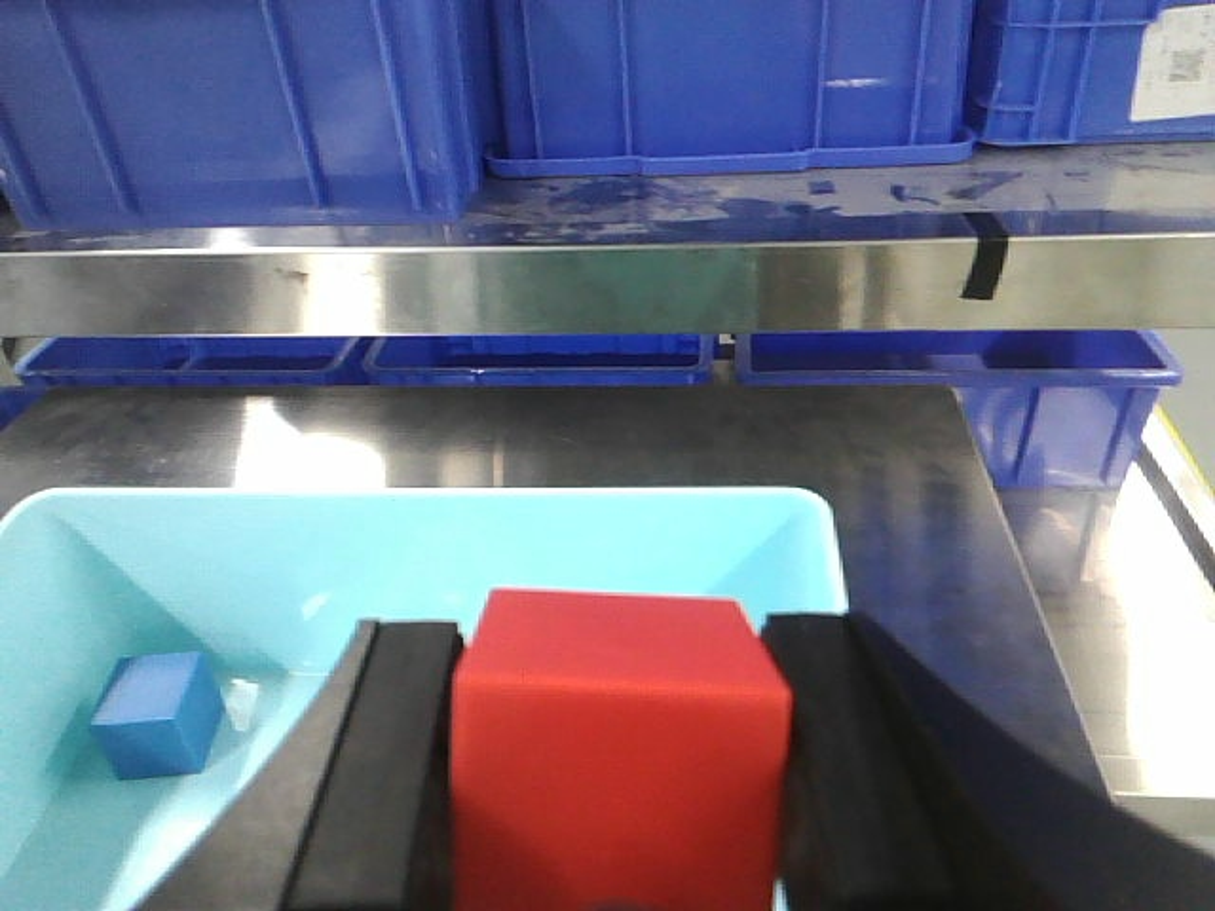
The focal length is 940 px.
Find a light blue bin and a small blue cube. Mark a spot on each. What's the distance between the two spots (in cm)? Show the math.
Light blue bin: pixel (800, 532), depth ≈ 36.2 cm
Small blue cube: pixel (158, 714), depth ≈ 36.7 cm
Offset across the image ≈ 25.9 cm
Depth offset = 36.7 − 36.2 = 0.5 cm
Straight-line distance = √(offset across the image² + depth offset²) = √(25.9² + 0.5²) = 25.9 cm
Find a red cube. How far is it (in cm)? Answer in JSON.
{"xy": [617, 731], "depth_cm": 9.3}
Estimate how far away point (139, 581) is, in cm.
40.5
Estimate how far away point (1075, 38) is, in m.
0.656
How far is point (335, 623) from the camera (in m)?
0.410
